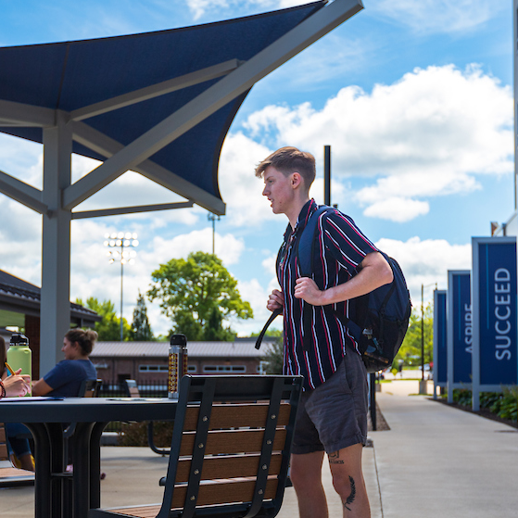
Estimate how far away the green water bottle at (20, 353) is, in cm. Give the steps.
Edges: (13, 332), (30, 379)
True span: about 24.0 cm
Apparent span = sqrt((30 - 13)^2 + (379 - 332)^2) = 50 px
Focal length: about 820 px
Distance = focal length * true span / apparent span = 820 * 24.0 / 50 = 393.6 cm
